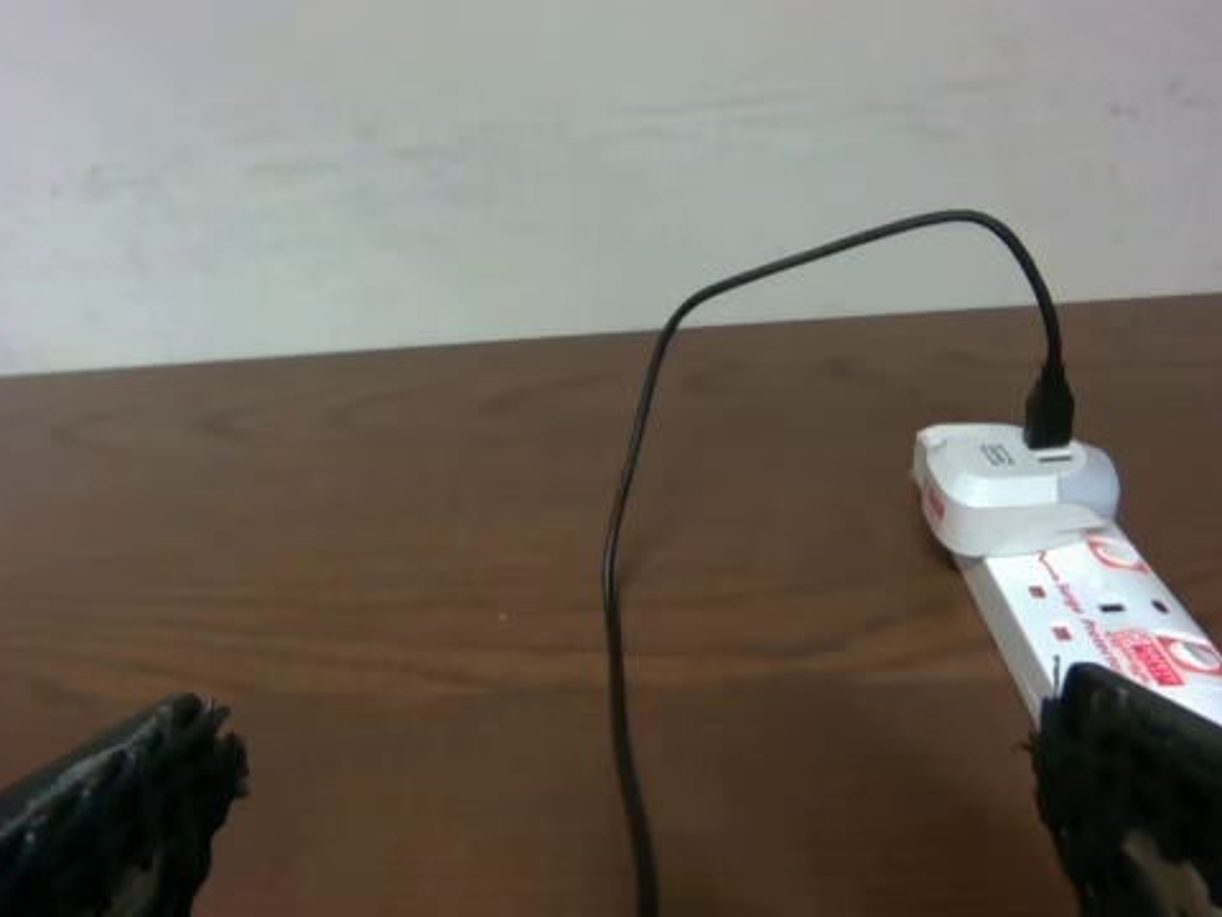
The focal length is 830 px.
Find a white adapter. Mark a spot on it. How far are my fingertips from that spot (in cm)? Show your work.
Where the fingertips would meet: at (611, 758), depth ≈ 9.5 cm
White adapter: at (1019, 505), depth ≈ 31.3 cm
Ahead = object depth - fingertip depth = 31.3 - 9.5 = 21.8 cm
Right of the fingertips ≈ 15.5 cm
Down from the fingertips ≈ -1.6 cm
Total distance = sqrt(ahead^2 + right^2 + down^2) = sqrt(21.8^2 + 15.5^2 + (-1.6)^2) = 26.8 cm
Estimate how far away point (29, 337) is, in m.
0.648
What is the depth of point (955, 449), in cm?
33.3
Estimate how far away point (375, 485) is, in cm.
46.6
